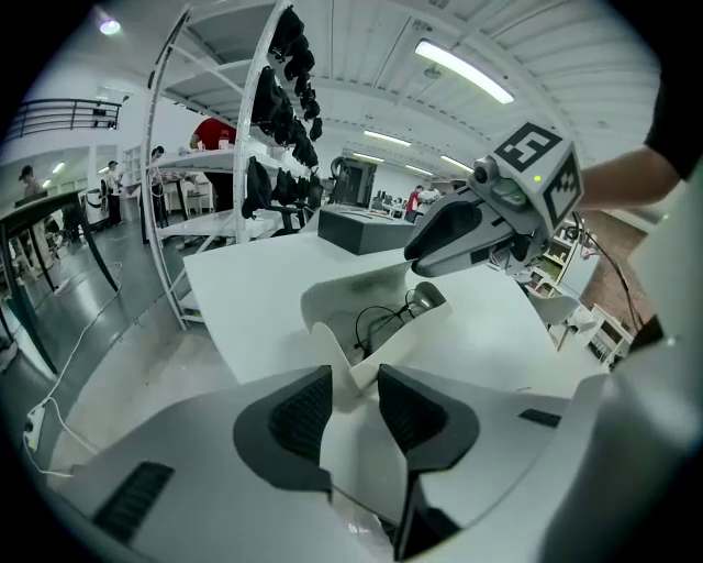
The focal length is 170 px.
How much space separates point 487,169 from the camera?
117mm

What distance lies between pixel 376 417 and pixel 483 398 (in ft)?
0.333

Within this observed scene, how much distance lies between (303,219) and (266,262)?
1549 millimetres

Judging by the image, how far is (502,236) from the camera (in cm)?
11.5

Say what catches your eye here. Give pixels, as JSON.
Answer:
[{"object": "case", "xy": [368, 299]}]

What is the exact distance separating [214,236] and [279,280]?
0.724 meters

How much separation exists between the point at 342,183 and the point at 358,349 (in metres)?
1.243

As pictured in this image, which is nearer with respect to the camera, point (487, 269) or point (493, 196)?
point (493, 196)

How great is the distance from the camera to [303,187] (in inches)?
61.34

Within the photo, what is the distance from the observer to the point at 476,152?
3010 millimetres

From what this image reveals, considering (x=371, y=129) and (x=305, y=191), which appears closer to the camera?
(x=305, y=191)

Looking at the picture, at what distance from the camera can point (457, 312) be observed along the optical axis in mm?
223

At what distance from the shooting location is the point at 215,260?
0.227 meters

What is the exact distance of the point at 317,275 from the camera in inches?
9.66

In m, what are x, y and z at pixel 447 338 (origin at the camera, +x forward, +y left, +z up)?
(0.172, -0.105, -0.062)

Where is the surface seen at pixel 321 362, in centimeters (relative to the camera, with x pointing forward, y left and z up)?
(12.4, 2.8, -6.2)

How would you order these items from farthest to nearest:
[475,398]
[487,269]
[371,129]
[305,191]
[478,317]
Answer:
[371,129]
[305,191]
[487,269]
[478,317]
[475,398]

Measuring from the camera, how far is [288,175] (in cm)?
105.9
